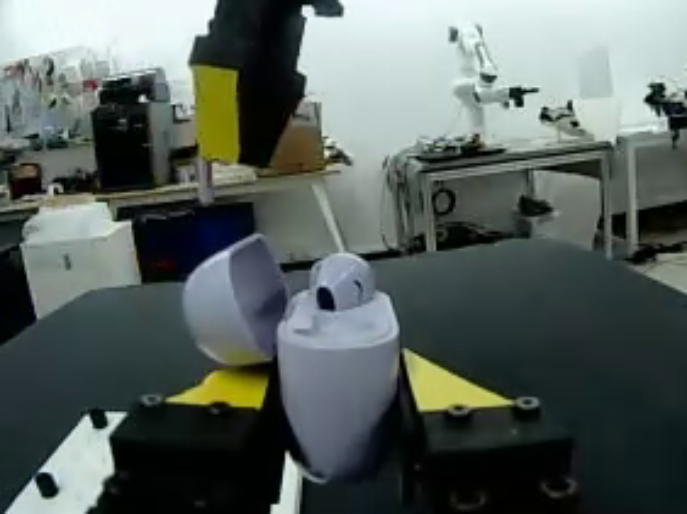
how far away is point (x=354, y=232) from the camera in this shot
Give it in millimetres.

3158 mm.

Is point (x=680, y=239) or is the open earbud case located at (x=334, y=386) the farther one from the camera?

Point (x=680, y=239).

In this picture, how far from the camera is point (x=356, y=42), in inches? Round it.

115 in.

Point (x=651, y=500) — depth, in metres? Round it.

0.20 m.

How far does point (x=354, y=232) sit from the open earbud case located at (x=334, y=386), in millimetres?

3070 mm.

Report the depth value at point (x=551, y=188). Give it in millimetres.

2850 mm.

